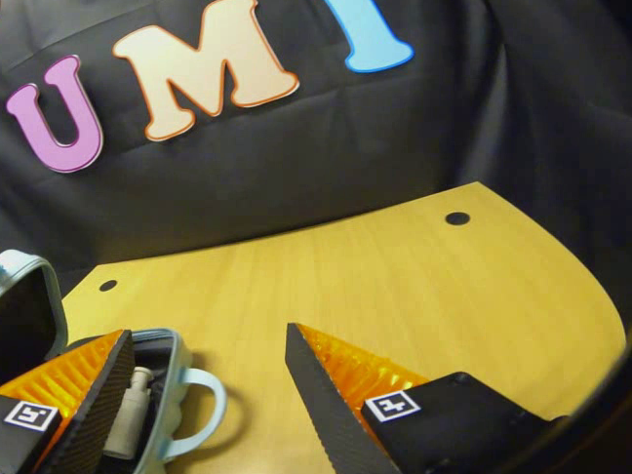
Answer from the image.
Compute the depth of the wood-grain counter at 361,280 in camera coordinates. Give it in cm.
58.8 cm
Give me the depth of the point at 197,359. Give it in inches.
17.6 in
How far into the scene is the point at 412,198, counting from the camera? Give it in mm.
844 mm
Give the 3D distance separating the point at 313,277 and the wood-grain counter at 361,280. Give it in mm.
97 mm
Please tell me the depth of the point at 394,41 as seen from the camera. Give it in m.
0.635 m
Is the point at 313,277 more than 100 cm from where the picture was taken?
No
